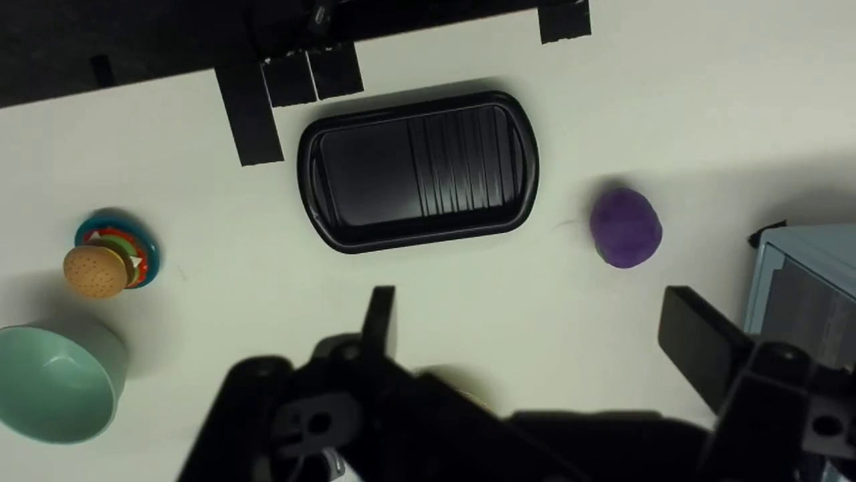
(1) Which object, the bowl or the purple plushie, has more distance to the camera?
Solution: the bowl
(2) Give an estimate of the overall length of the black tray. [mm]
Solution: around 264mm
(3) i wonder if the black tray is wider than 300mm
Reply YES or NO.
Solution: NO
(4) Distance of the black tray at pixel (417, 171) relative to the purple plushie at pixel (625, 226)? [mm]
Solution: around 233mm
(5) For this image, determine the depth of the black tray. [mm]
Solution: around 554mm
